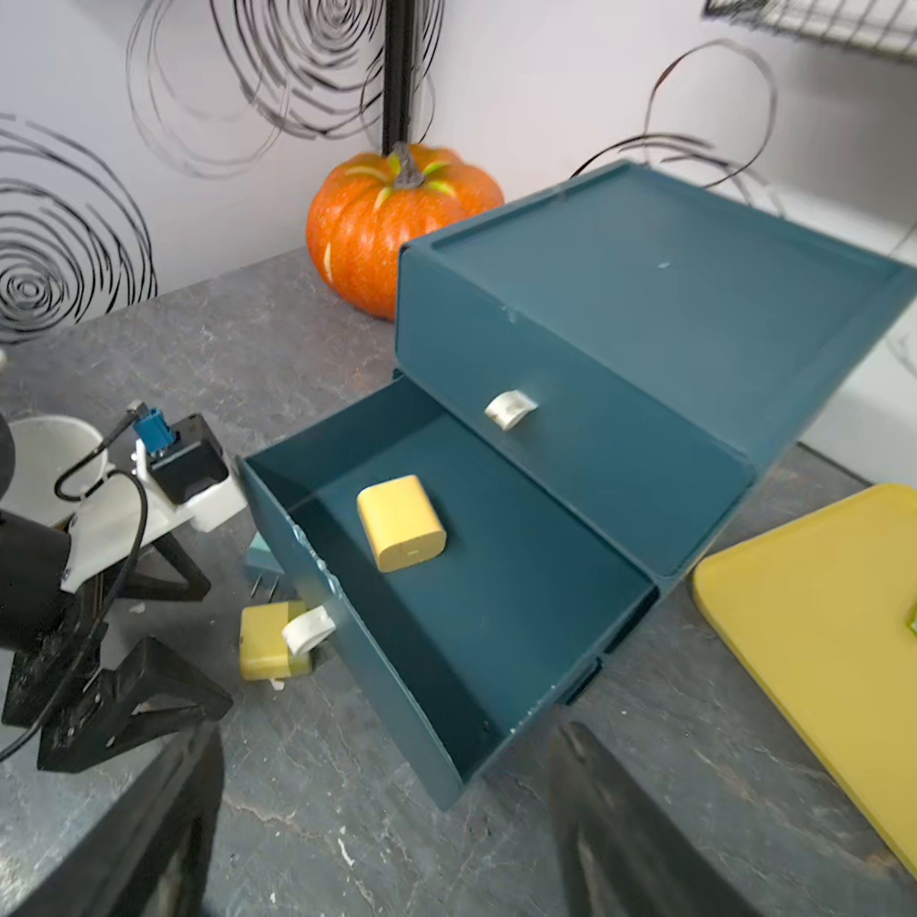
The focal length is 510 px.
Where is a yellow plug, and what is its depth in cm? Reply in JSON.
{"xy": [406, 536], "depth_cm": 29.1}
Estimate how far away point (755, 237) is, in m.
0.29
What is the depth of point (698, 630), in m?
0.38
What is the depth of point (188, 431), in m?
0.26
